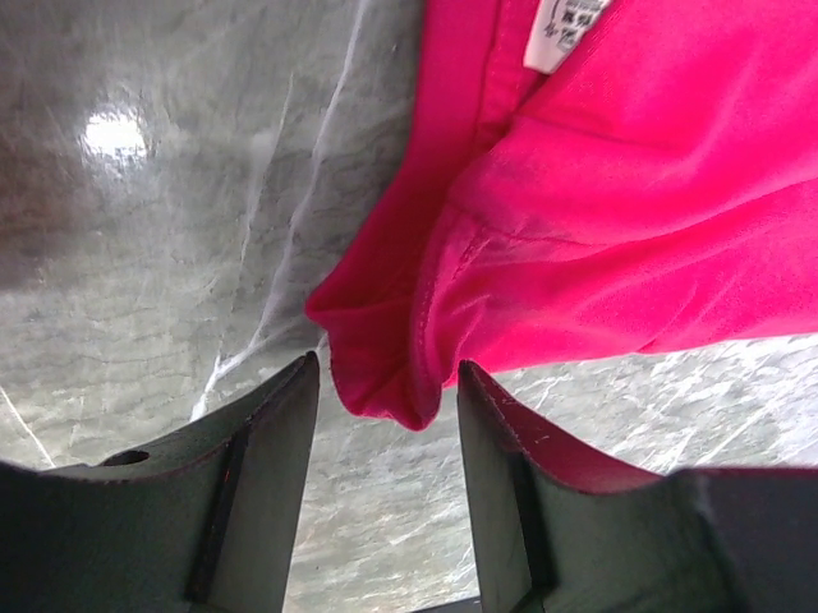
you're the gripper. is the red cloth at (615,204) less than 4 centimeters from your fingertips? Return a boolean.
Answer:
false
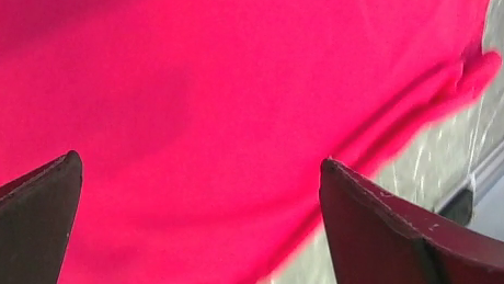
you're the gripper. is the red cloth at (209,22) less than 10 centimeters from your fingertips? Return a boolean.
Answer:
false
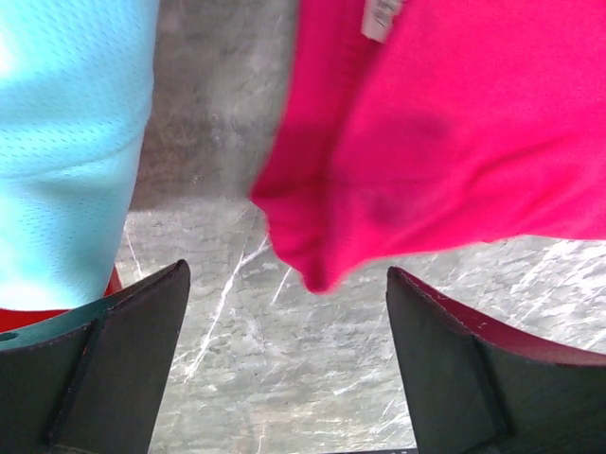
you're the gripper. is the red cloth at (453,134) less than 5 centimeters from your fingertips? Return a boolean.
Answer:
false
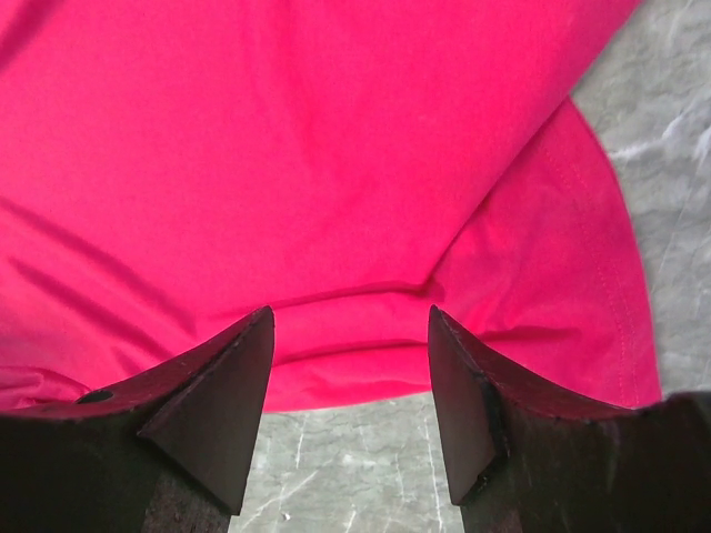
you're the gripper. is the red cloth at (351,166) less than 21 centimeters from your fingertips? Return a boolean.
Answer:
true
